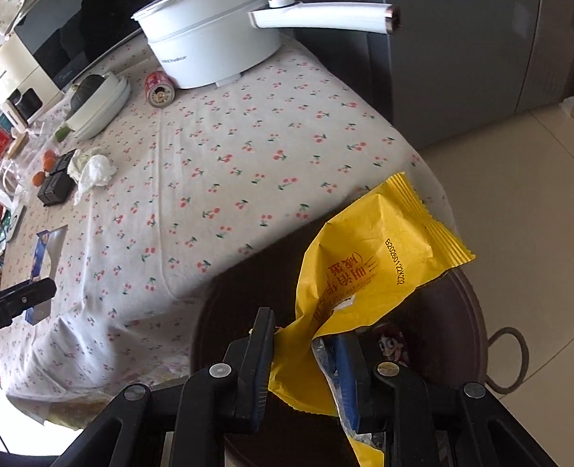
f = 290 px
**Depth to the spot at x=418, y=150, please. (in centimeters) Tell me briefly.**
From the lens, the spot at x=418, y=150 is about 59.3 centimeters away.

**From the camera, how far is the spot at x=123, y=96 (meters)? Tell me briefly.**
Relative to the camera, the spot at x=123, y=96 sits at a depth of 0.485 meters.

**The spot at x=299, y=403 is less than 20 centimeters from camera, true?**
Yep.

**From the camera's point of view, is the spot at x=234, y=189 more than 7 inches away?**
Yep.

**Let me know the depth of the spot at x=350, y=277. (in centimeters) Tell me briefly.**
The camera is separated from the spot at x=350, y=277 by 12.6 centimeters.

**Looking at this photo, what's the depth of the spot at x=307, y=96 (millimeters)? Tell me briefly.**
Measured from the camera, the spot at x=307, y=96 is 332 millimeters away.

